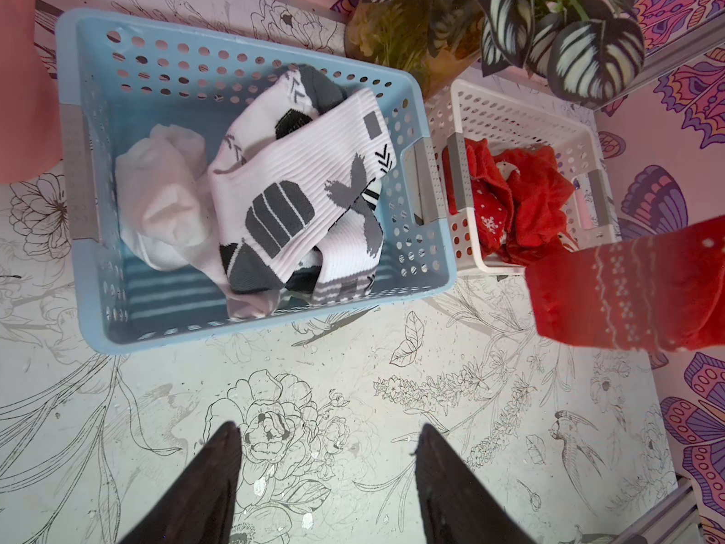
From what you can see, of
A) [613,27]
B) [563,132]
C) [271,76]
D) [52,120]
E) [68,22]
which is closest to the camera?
[68,22]

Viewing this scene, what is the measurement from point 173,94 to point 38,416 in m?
0.26

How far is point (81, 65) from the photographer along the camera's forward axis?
0.18 meters

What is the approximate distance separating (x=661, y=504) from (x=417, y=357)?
0.57 meters

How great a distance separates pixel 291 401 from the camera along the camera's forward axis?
0.952ft

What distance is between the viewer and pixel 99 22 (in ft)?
0.60

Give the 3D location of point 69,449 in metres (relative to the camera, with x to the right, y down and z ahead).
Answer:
(-0.215, 0.122, 0.204)

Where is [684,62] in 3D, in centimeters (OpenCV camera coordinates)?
(58.6, -36.0, 63.1)

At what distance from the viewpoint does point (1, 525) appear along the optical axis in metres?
0.18

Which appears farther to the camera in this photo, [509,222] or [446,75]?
[509,222]

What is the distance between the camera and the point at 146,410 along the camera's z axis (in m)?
0.23

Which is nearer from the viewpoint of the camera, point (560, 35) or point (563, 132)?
point (560, 35)

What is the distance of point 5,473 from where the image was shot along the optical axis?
185 millimetres

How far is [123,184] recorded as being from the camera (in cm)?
22.3

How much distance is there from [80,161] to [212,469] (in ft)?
0.64

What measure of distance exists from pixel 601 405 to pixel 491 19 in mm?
586

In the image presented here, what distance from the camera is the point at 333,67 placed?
0.28 m

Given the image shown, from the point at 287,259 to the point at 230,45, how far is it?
164 mm

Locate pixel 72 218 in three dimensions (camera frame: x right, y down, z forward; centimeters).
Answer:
(-16.8, -2.9, 16.0)

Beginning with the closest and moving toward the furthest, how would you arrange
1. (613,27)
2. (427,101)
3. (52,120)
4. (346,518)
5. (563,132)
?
1. (52,120)
2. (613,27)
3. (346,518)
4. (427,101)
5. (563,132)

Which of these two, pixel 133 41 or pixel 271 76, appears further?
pixel 271 76

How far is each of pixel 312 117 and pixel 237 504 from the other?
0.32m

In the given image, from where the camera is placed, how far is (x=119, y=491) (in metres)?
0.22
